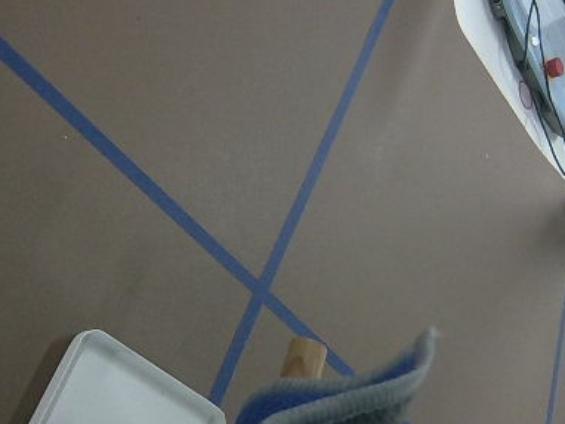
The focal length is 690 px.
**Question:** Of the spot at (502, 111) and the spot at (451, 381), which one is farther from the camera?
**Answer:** It's the spot at (502, 111).

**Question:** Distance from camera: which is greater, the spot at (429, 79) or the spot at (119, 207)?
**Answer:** I'd go with the spot at (429, 79).

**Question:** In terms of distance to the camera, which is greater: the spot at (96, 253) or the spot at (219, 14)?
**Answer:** The spot at (219, 14) is further away.

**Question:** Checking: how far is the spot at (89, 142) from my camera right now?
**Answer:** 36.8 cm from the camera.

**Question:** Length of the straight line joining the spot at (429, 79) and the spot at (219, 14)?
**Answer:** It's about 25.9 cm.

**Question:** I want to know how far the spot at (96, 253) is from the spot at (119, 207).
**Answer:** Straight line: 3.0 cm.

